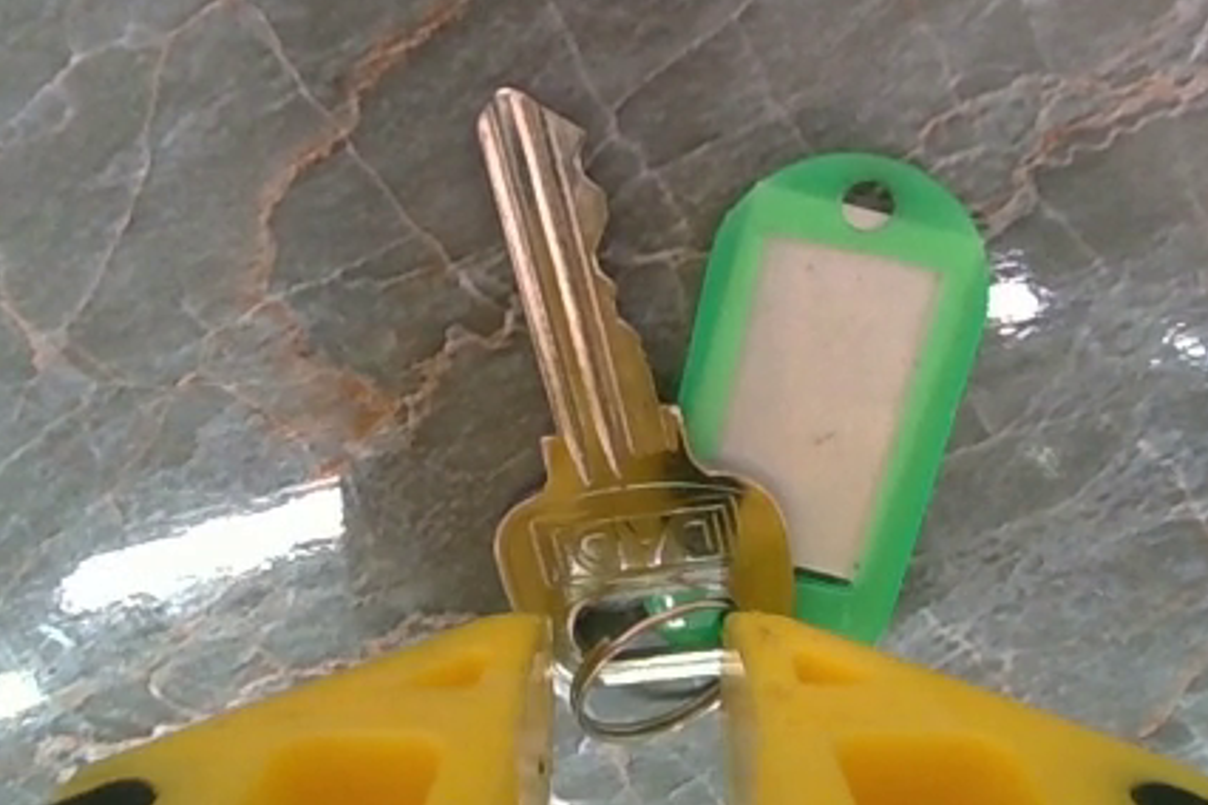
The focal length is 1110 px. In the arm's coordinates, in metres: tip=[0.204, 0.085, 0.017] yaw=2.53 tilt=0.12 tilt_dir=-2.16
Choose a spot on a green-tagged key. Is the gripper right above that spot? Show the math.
Green-tagged key: pixel (571, 313)
Where the gripper would land: (642, 642)
Offset right in the picture ≈ -0.006 m
Offset up in the picture ≈ 0.030 m
Picture right, in the arm's axes = (cos(yaw), sin(yaw)) = (cos(2.53), sin(2.53)) = (-0.819, 0.574)
Picture up, in the arm's axes = (-sin(yaw), cos(yaw)) = (-0.574, -0.819)
Move = offset right * picture right + offset up * picture up = -0.006 * (-0.819, 0.574) + 0.030 * (-0.574, -0.819) = (-0.012, -0.028) m
New position = tip + move = (0.204, 0.085) + (-0.012, -0.028) = (0.192, 0.057) m
Length of the move = sqrt((-0.012)^2 + (-0.028)^2) = 0.030 m
Lined up (within 0.02 m)? 0.030 >= 0.02, so no
